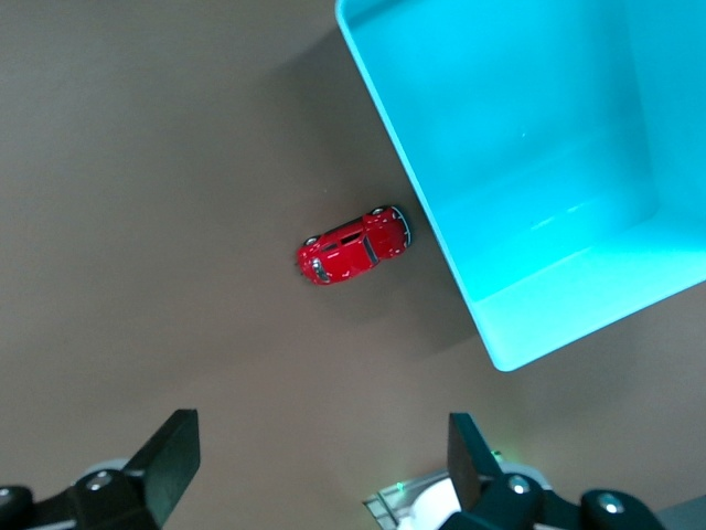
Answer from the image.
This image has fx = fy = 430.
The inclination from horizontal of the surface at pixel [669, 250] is 87 deg.
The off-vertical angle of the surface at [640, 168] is 88 deg.
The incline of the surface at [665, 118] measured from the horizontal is 81 deg.
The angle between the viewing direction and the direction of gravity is 24 deg.
